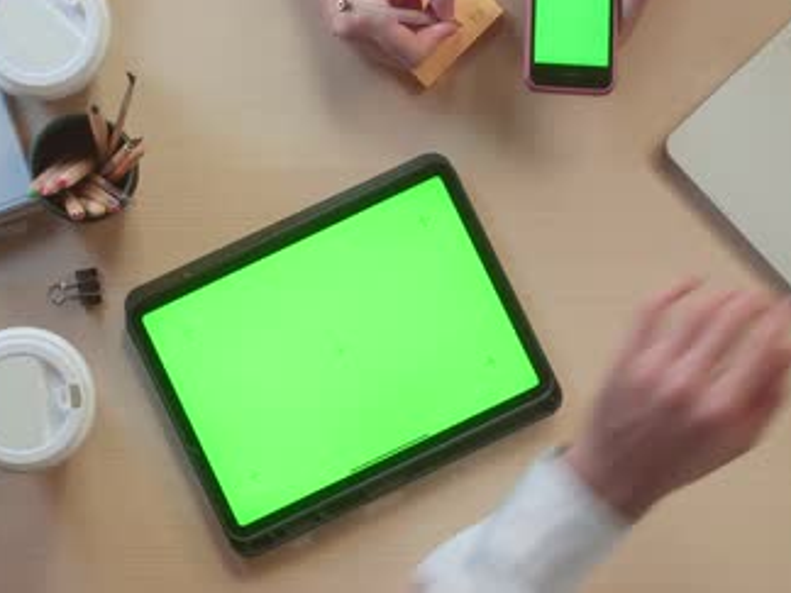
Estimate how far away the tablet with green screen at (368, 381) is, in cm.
79.6
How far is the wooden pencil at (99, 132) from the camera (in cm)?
75.6
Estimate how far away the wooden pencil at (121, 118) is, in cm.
76.3
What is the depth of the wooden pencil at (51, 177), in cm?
76.4
